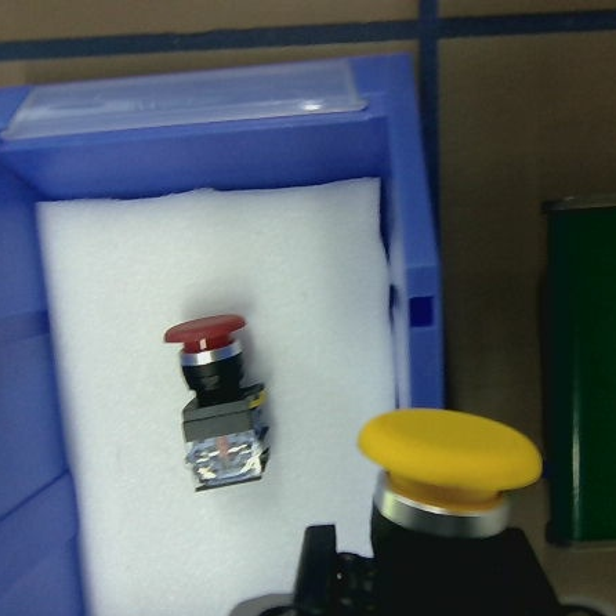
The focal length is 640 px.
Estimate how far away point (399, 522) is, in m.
0.14
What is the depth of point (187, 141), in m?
0.28
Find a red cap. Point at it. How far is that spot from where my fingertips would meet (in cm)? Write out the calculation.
Where the fingertips would meet: at (423, 563), depth ≈ 16.0 cm
Red cap: at (199, 334), depth ≈ 28.9 cm
Forward = object depth − fingertip depth = 28.9 − 16.0 = 12.9 cm
Right of the fingertips ≈ -9.1 cm
Down from the fingertips ≈ -5.7 cm
Distance = √(forward² + right² + down²) = √(12.9² + (-9.1)² + (-5.7)²) = 16.8 cm
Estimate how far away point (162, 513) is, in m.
0.34
